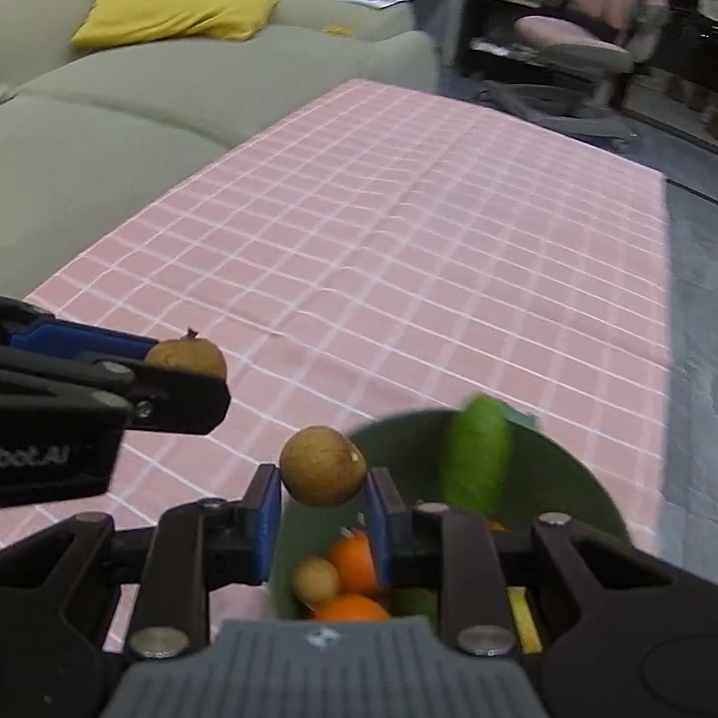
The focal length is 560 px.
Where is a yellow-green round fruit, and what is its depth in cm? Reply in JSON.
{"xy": [322, 466], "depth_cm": 13.6}
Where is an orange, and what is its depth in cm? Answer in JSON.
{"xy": [342, 608], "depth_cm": 26.8}
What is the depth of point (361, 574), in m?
0.286
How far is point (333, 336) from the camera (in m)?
0.472
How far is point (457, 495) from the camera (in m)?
0.279
